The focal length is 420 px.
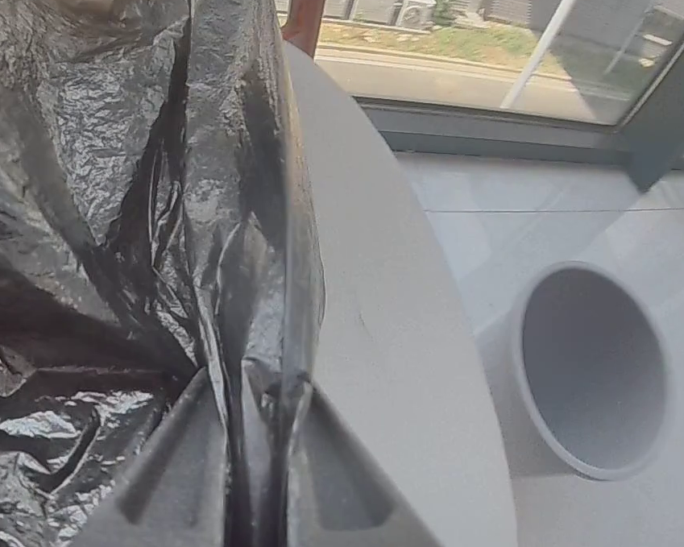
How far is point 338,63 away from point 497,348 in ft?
1.845

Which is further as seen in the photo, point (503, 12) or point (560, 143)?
point (560, 143)

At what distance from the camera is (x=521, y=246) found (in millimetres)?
794

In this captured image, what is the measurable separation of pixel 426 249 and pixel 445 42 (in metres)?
0.694

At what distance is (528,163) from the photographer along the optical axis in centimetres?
91.9

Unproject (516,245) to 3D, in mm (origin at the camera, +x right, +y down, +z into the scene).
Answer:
(328, -42, 791)

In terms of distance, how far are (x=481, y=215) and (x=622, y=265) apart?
0.354m

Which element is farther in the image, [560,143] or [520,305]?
[560,143]

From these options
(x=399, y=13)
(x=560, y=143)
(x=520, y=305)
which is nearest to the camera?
(x=520, y=305)

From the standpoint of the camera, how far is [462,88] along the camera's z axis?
32.34 inches

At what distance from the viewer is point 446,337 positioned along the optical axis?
17.0 centimetres

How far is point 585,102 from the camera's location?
91.9cm

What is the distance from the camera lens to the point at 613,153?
98.1 cm

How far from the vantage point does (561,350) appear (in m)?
0.542

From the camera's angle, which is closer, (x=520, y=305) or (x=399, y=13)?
(x=520, y=305)

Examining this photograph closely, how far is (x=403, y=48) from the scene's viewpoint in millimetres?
711

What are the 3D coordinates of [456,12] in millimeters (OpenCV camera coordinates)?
(227, -448, 657)

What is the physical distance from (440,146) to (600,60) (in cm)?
44.1

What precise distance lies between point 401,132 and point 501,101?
284mm

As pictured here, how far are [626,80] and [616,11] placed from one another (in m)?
0.225

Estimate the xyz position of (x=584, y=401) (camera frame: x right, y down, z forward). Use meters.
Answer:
(0.310, 0.173, 0.525)

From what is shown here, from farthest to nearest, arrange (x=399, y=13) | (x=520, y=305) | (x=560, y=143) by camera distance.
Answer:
1. (x=560, y=143)
2. (x=399, y=13)
3. (x=520, y=305)

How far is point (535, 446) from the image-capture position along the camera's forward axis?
380mm
